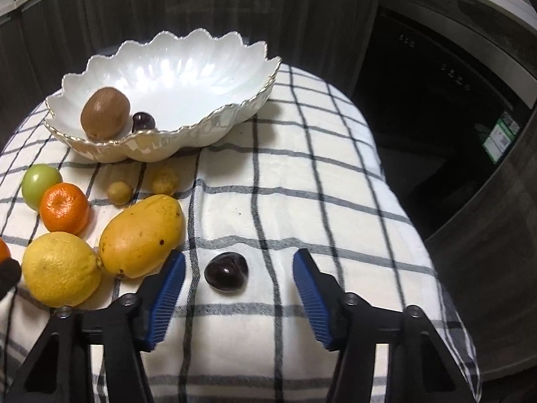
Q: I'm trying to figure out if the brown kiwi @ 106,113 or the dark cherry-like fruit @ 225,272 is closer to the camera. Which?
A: The dark cherry-like fruit is closer to the camera.
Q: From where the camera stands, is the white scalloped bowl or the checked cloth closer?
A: That's the checked cloth.
